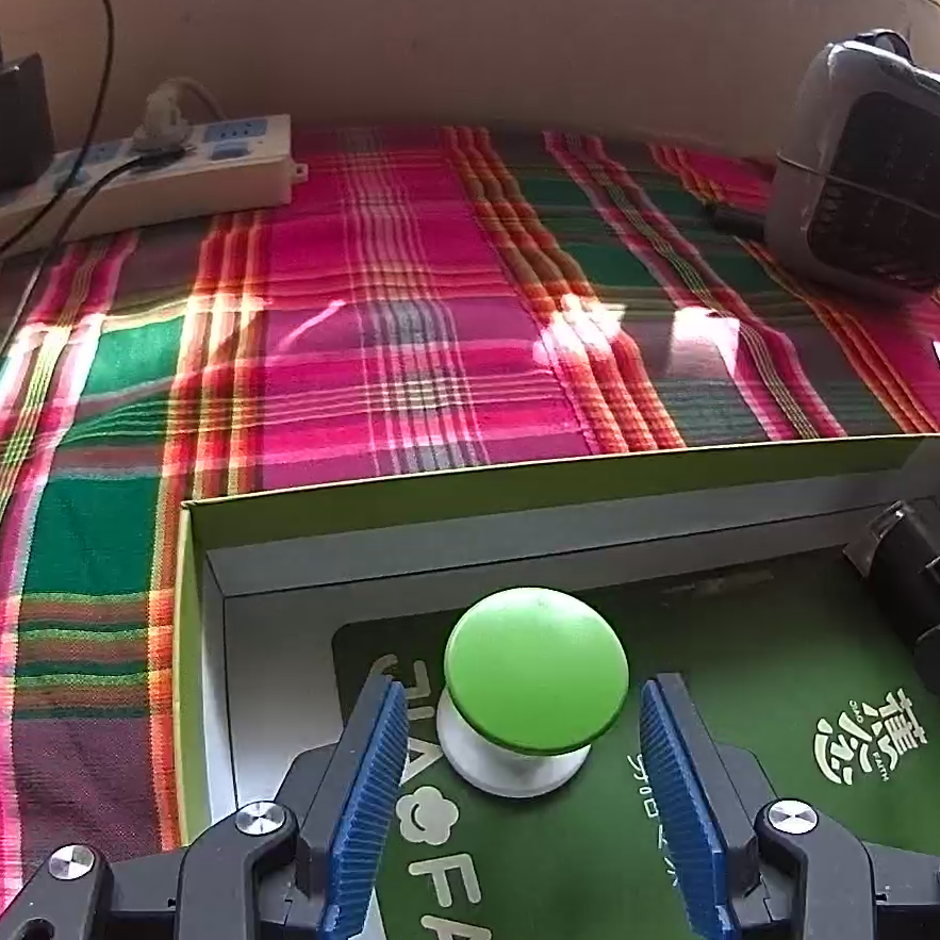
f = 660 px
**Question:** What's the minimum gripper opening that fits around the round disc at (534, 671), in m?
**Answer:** The round disc at (534, 671): about 0.034 metres.

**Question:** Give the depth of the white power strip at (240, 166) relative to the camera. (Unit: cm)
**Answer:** The depth is 25.0 centimetres.

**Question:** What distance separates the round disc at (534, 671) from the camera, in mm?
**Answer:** 116 millimetres, roughly.

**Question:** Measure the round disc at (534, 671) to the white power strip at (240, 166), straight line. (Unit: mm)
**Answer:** Best guess: 268 millimetres.

